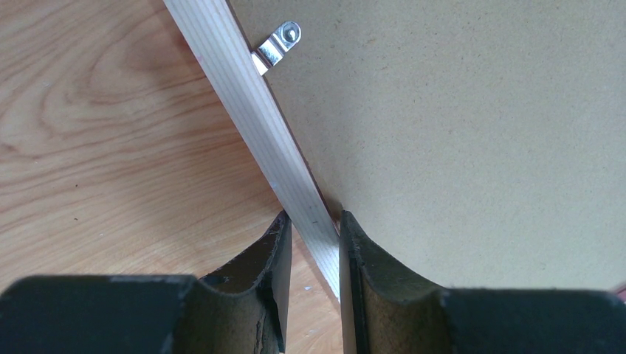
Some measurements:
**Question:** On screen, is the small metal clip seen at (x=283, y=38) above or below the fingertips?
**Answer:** above

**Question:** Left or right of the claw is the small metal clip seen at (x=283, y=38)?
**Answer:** left

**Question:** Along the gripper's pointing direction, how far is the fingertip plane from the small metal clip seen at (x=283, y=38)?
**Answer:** 0.029 meters

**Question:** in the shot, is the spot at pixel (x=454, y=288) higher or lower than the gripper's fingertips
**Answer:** lower

